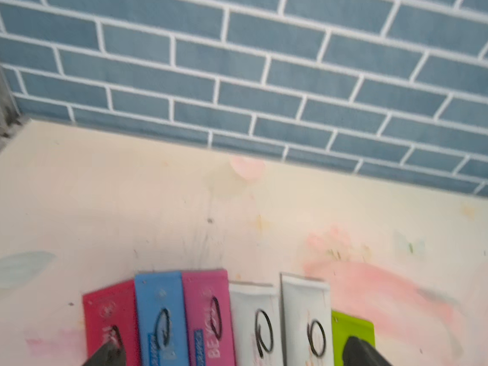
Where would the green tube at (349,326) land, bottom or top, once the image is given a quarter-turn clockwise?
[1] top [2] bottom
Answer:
2
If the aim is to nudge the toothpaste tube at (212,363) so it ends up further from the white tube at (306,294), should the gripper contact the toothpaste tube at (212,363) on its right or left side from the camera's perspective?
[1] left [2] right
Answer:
2
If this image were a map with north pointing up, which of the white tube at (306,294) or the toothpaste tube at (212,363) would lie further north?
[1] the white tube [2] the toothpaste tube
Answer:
1
